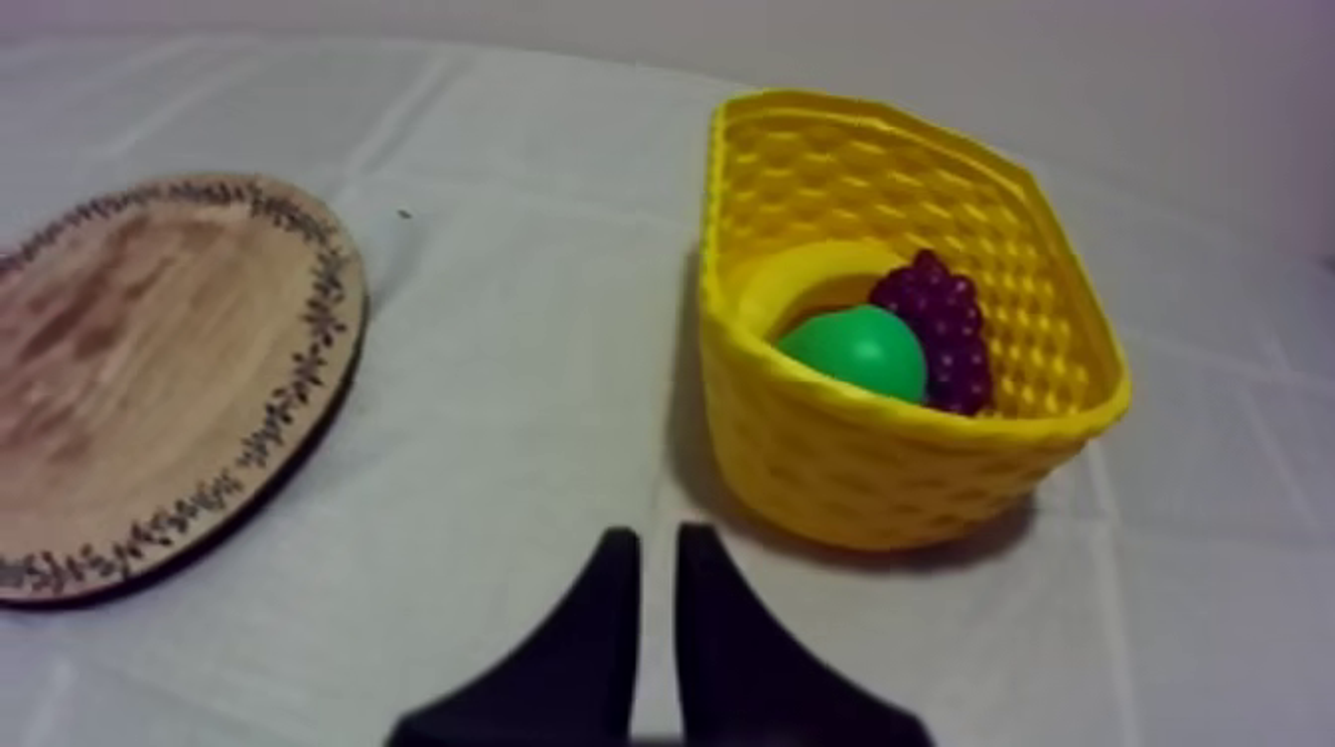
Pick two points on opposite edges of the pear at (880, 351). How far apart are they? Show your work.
Real size ≈ 5.8 cm
Endpoints: (803, 324), (924, 367)
Size in pixels = √((924 − 803)² + (367 − 324)²) = 128 px
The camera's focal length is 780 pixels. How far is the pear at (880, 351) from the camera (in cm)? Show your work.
Distance from the camera = focal length × real size ÷ size in pixels = 780 × 5.8 ÷ 128 = 35.3 cm
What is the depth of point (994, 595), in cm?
30.9
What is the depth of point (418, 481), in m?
0.309
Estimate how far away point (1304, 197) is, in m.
0.587
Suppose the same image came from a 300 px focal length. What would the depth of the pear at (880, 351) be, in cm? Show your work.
Distance from the camera = focal length × real size ÷ size in pixels = 300 × 5.8 ÷ 128 = 13.6 cm
